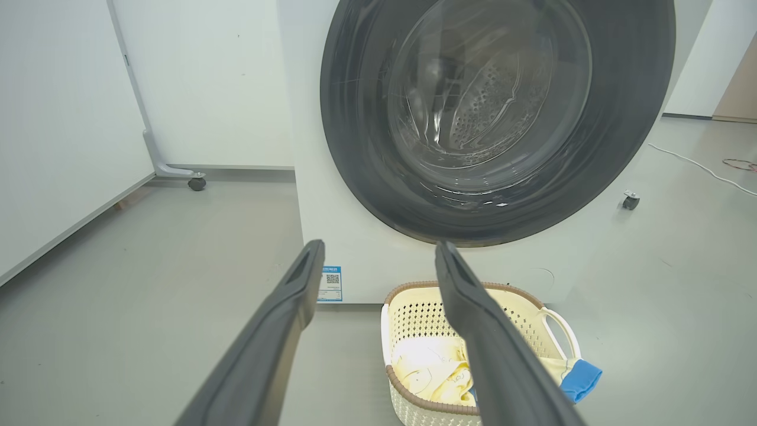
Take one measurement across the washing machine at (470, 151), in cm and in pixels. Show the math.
Actual size: about 52.5 cm
Opposite edges: (294, 151), (639, 151)
Size in pixels = 639 - 294 = 345 px
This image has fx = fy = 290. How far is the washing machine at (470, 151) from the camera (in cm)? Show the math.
Distance = focal length * actual size / size in pixels = 290 * 52.5 / 345 = 44.1 cm
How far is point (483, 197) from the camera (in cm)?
49.5
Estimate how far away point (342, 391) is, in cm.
51.5
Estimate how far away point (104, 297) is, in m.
0.676
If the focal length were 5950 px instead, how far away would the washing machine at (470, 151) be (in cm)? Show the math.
Distance = focal length * actual size / size in pixels = 5950 * 52.5 / 345 = 905.4 cm
